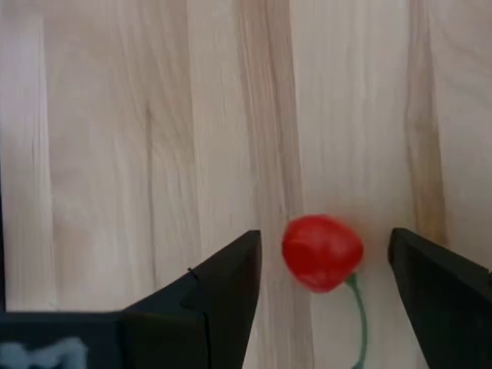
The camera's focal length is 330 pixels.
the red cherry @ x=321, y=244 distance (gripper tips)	0.012 metres.
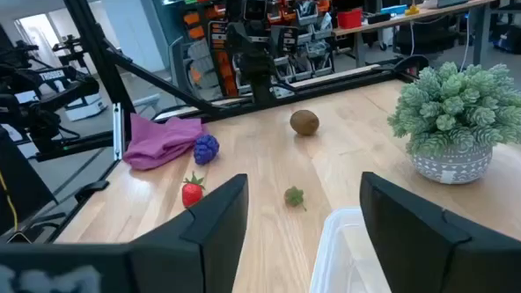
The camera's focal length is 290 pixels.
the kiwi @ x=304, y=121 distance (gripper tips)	0.447 metres.
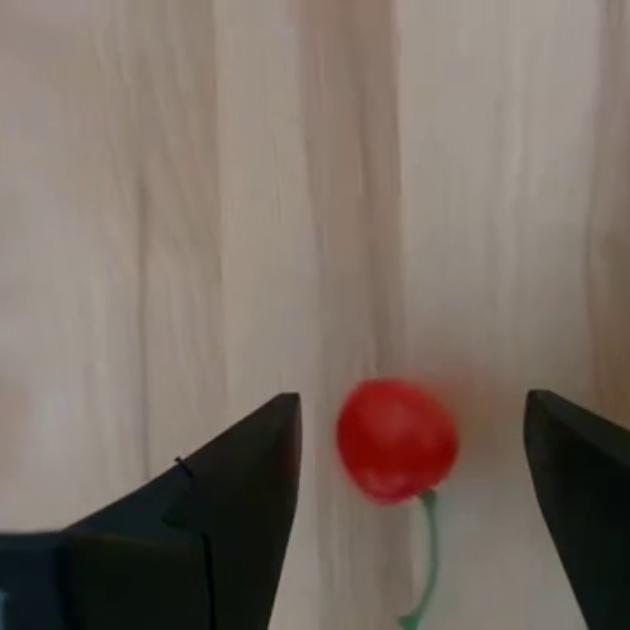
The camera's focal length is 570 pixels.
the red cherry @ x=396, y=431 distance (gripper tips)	0.006 metres.
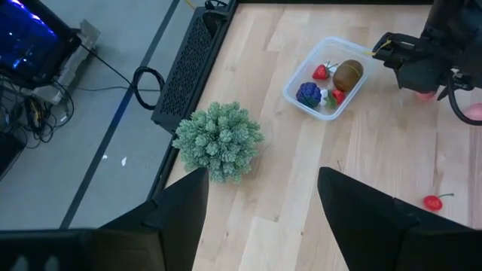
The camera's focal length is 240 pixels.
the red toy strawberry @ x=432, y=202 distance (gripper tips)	0.407 metres.
